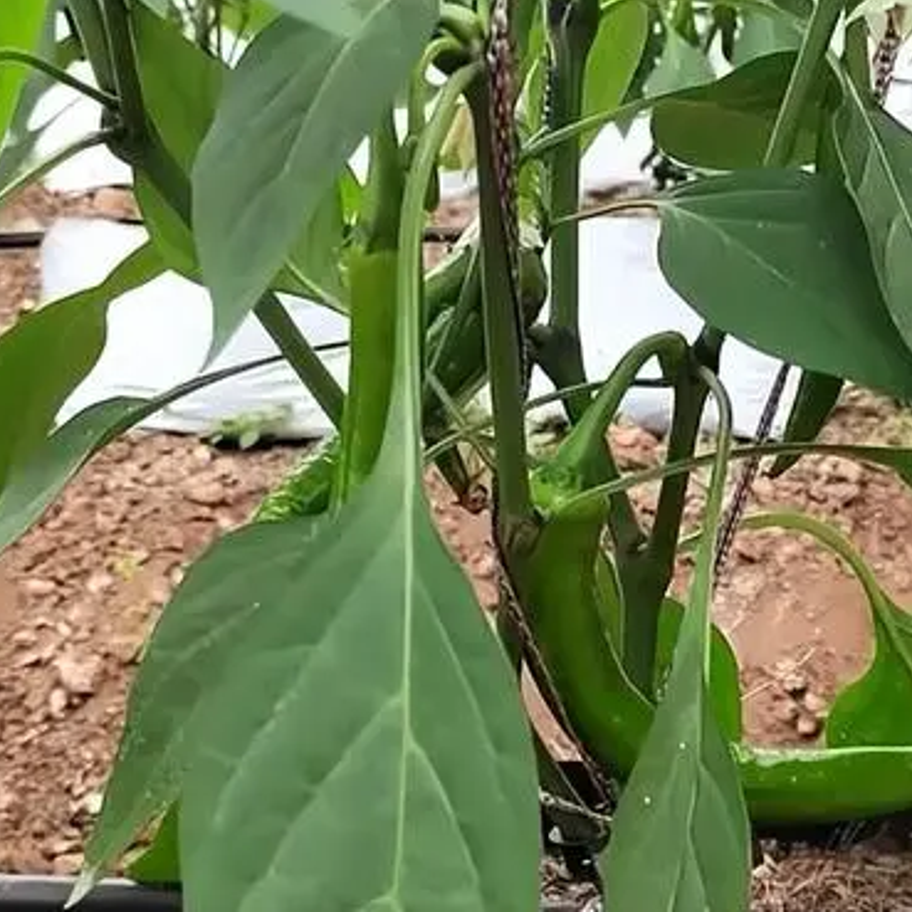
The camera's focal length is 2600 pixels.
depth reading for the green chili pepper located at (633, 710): 815 mm
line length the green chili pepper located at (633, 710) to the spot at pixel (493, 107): 224 mm
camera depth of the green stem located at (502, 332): 729 mm
